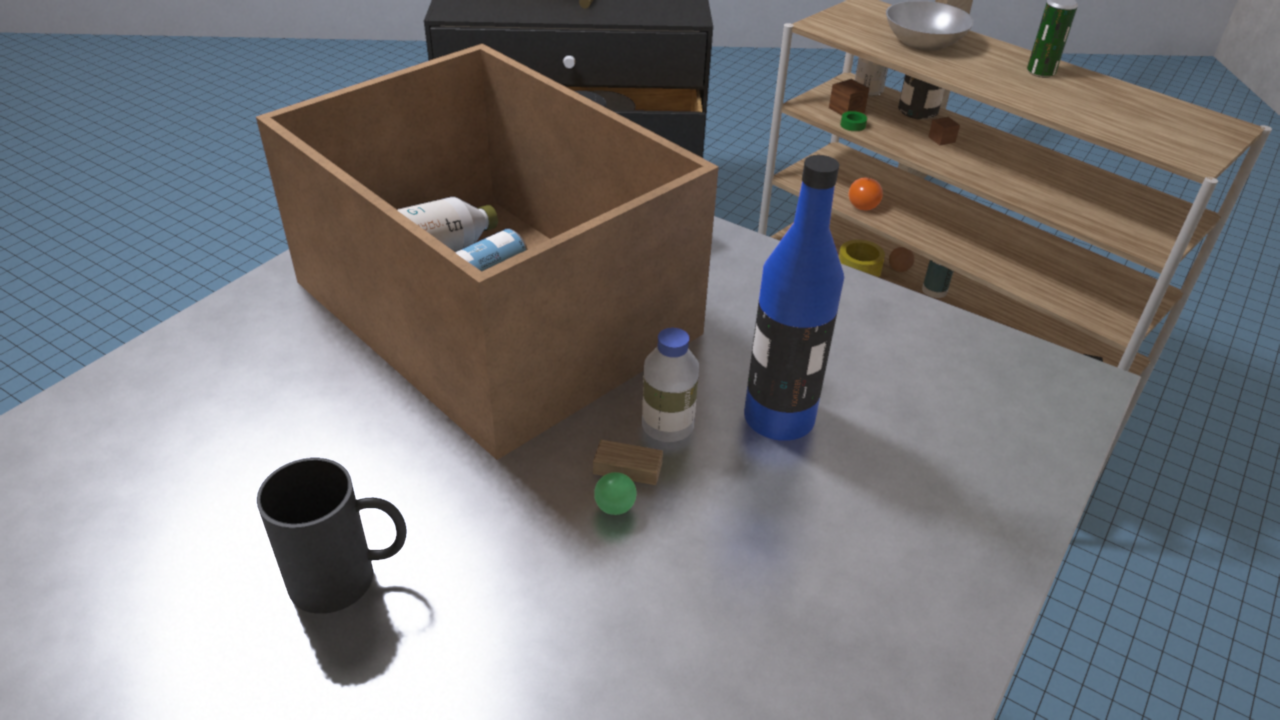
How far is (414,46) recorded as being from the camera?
395.3cm

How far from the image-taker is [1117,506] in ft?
7.14

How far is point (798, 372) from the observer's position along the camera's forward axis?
0.94m

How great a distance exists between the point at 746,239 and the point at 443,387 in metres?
0.49

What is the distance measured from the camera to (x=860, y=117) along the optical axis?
2001mm

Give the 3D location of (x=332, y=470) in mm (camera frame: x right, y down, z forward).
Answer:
(-258, 93, 816)

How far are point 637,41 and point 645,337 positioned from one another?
144.1cm

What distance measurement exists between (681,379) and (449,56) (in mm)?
523

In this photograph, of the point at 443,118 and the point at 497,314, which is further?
the point at 443,118

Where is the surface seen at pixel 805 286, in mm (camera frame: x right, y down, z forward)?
(150, -67, 880)

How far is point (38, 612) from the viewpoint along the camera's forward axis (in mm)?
825

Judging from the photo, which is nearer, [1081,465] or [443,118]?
[1081,465]

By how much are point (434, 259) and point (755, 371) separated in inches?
13.07

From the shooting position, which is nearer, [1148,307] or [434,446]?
[434,446]

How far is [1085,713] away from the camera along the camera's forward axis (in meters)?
1.79

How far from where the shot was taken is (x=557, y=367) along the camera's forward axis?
966 mm

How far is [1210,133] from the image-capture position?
5.390 feet
